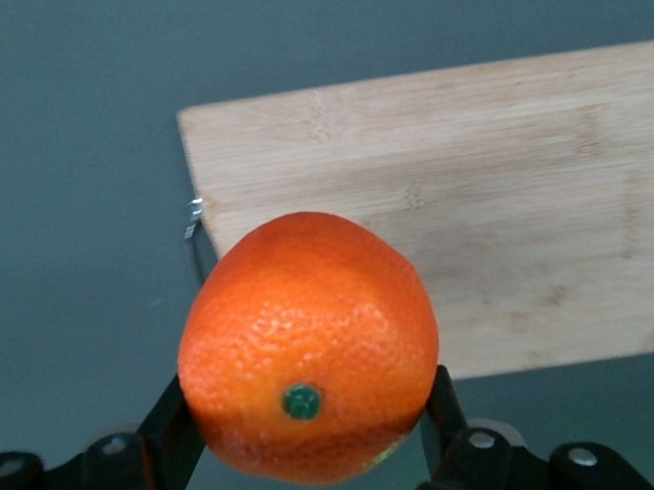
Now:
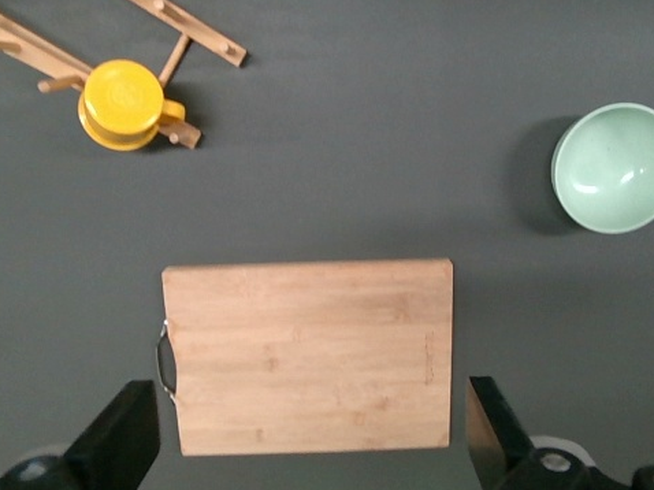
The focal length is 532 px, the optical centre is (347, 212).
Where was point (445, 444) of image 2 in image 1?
[652, 348]
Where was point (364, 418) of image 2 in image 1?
[526, 321]
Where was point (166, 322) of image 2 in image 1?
[198, 200]
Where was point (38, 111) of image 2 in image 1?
out of view
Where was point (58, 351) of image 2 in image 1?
[37, 266]
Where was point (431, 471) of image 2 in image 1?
[624, 390]
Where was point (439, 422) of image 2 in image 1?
[645, 315]
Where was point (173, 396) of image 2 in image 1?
hidden
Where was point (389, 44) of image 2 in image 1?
out of view
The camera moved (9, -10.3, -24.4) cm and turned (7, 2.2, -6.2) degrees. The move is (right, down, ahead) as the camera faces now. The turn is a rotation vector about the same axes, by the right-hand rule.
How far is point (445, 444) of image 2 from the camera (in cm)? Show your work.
In image 1: (652, 348)
Lens distortion: small
With the camera's turn undone = (652, 348) rotated by (-7, -2.2, 6.2) degrees = (618, 448)
Disparity in x = 618 - 445 = 173 px
Pixels from centre = 618 - 347 = 271 px
Depth = (focal length * move right - pixels from centre * move ahead) / disparity = (532 * 9 - 271 * (-24.4)) / 173 = (4788 - (-6612.4)) / 173 = 11400.4 / 173 = 65.9 cm
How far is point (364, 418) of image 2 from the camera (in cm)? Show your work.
In image 1: (526, 321)
Lens distortion: small
With the camera's turn undone = (526, 321) rotated by (-7, -2.2, 6.2) degrees = (493, 407)
Disparity in x = 493 - 364 = 129 px
Pixels from centre = 493 - 347 = 146 px
Depth = (focal length * move right - pixels from centre * move ahead) / disparity = (532 * 9 - 146 * (-24.4)) / 129 = (4788 - (-3562.4)) / 129 = 8350.4 / 129 = 64.7 cm
